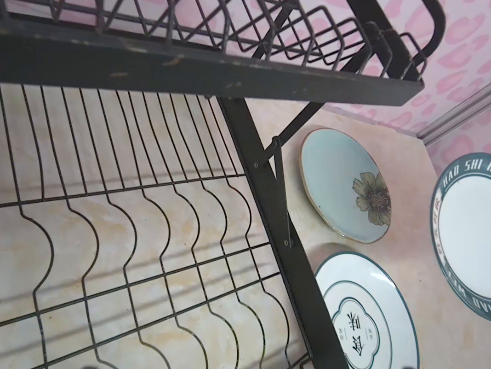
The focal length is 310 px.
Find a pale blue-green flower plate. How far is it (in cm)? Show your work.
Location: (340, 186)
Edge pixels: (309, 133), (380, 238)
Size in the image = sqrt((380 - 309)^2 + (238 - 133)^2) = 127 px
Physical size: about 20.4 cm
Depth = focal length * physical size / size in the image = 310 * 20.4 / 127 = 49.8 cm
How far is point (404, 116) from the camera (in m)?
0.733
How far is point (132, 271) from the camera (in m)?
0.303
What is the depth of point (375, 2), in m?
0.228
